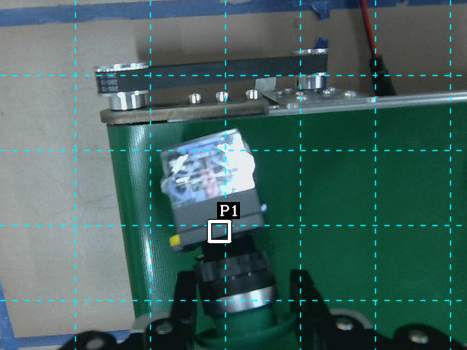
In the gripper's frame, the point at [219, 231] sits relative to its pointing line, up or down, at 0.031 m up.
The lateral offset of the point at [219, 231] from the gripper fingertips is 0.010 m left.
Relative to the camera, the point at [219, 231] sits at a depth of 0.145 m.
